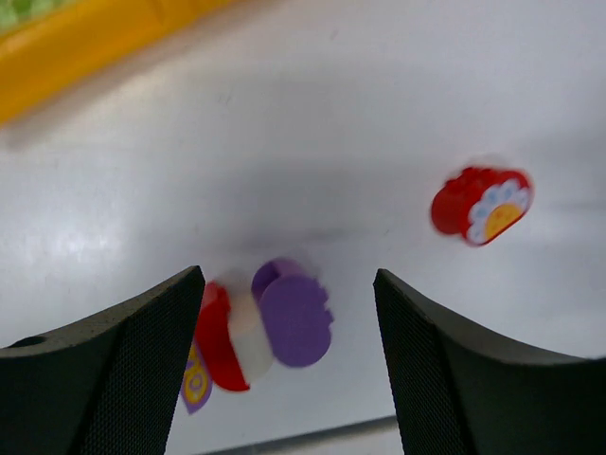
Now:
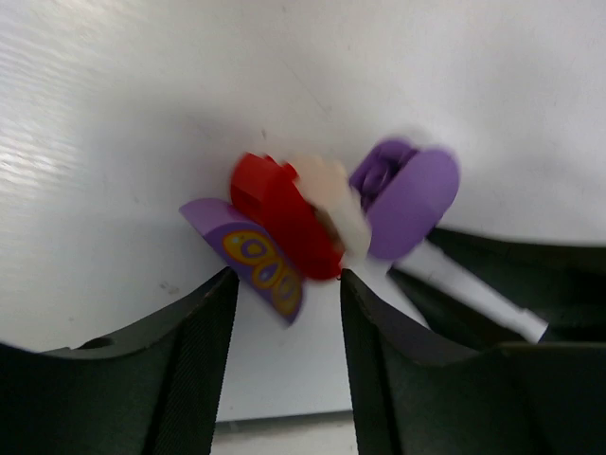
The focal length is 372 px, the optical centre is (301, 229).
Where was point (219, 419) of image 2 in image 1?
[235, 445]
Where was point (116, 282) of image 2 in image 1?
hidden
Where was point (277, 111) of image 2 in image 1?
[201, 211]
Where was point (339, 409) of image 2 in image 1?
[344, 425]
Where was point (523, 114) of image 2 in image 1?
[431, 138]
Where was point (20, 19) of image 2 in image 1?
[22, 214]
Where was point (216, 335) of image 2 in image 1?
on the gripper
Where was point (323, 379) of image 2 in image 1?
[318, 401]
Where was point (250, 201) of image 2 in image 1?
moved
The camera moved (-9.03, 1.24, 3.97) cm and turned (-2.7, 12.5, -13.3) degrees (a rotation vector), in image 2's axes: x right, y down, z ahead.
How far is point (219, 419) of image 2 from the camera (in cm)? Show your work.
Same point in image 1: (235, 445)
Lens distortion: small
Without the rotation = (235, 445) rotated by (2.7, -12.5, 13.3) degrees = (100, 407)
Disparity in x = 100 - 219 = -119 px
Pixels from centre = 100 - 301 = -201 px
Depth = (focal length * move right - pixels from centre * move ahead) / disparity = (372 * (-9.03) - (-201) * 3.97) / (-119) = (-3359.16 - (-797.97)) / (-119) = -2561.19 / (-119) = 21.5 cm
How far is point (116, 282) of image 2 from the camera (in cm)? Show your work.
Same point in image 1: hidden, so can't triangulate
Depth by eye ~ 16.1 cm
